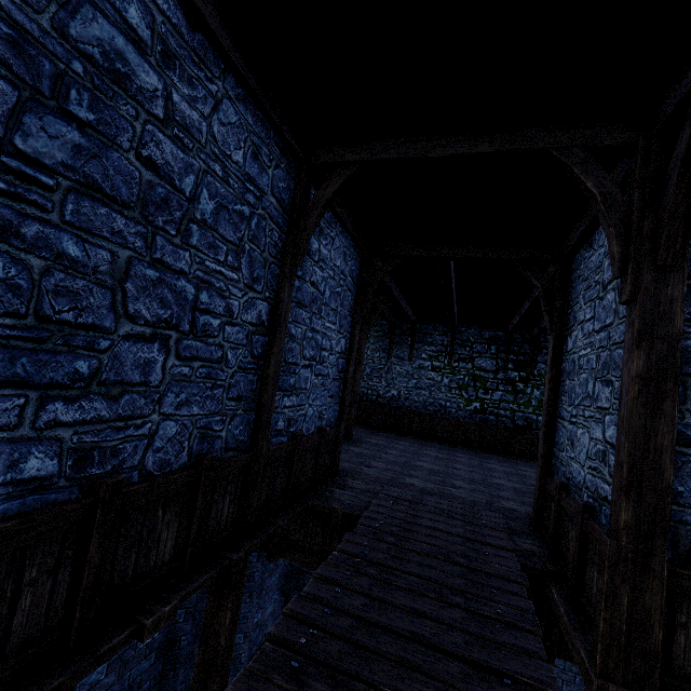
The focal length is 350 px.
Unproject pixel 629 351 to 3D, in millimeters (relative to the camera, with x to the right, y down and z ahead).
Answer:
(2618, 55, 3180)

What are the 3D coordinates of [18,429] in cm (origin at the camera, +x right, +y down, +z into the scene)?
(-189, 48, 200)

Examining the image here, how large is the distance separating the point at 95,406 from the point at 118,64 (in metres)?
2.30

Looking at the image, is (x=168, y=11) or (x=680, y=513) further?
(x=680, y=513)

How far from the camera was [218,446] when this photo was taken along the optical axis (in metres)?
3.70

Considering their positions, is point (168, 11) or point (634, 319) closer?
point (168, 11)

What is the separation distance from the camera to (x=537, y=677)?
2.46m

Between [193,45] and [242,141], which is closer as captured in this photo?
[193,45]

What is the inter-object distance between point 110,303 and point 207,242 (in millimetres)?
1101

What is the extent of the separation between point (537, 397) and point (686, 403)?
11.9m

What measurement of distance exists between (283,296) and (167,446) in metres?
2.16

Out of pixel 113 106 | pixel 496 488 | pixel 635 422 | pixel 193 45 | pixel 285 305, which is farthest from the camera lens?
pixel 496 488

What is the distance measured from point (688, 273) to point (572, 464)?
9.56ft

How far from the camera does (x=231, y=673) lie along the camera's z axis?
21.4 ft

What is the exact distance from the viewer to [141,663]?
14.7ft

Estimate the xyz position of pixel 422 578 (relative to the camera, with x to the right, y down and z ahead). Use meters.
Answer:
(0.79, 2.38, 3.54)

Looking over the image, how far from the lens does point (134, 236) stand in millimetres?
2525

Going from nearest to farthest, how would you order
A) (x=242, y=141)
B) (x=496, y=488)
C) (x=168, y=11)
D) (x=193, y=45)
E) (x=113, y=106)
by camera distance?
(x=113, y=106)
(x=168, y=11)
(x=193, y=45)
(x=242, y=141)
(x=496, y=488)

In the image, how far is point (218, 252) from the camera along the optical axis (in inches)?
132

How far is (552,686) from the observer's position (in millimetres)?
2406

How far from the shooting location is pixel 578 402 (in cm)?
497

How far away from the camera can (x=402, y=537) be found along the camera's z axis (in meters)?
4.43

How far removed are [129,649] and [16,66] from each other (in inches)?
230
